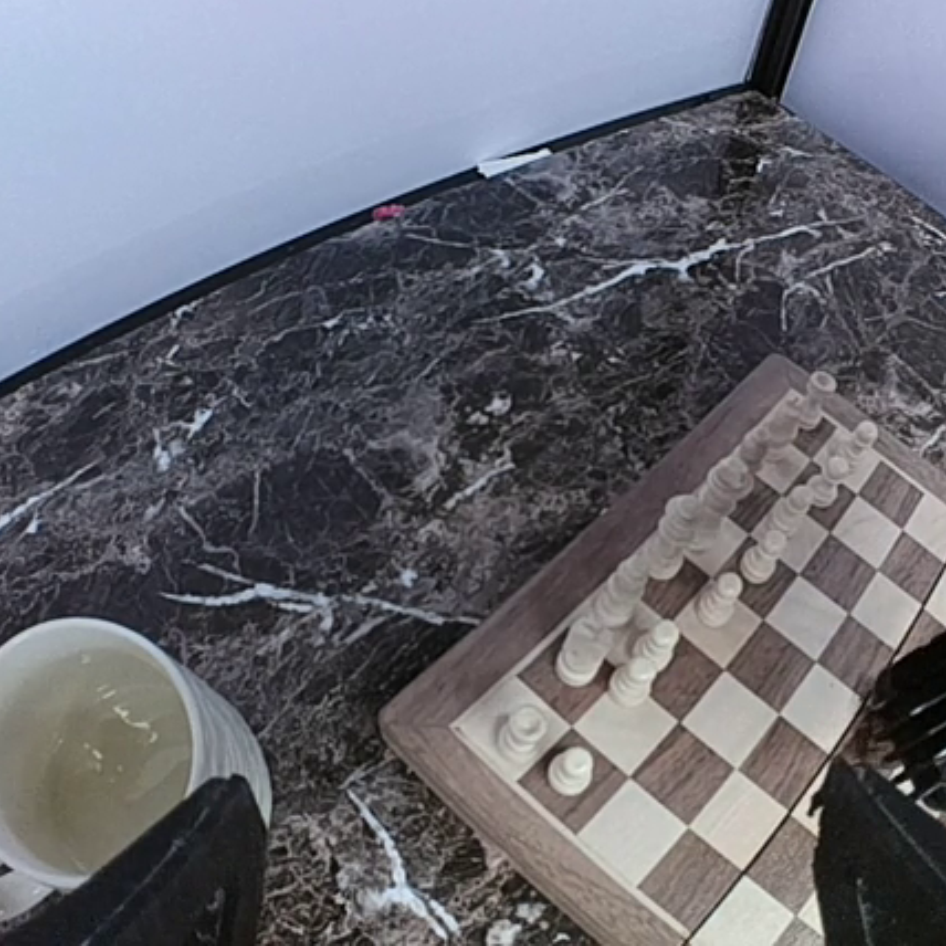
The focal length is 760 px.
Q: Which side of the fingers is the chessboard near (686, 845) on, and how far over?
A: right by 5.8 cm
Q: Which side of the fingers is the cream mug near (87, 734) on, and how far over?
A: left by 17.6 cm
Q: How much more must the gripper move forward for its fingers to be level with the cream mug near (87, 734)?
A: ~11.4 cm
Q: Find the depth of the chessboard near (686, 845).
A: ~24.8 cm
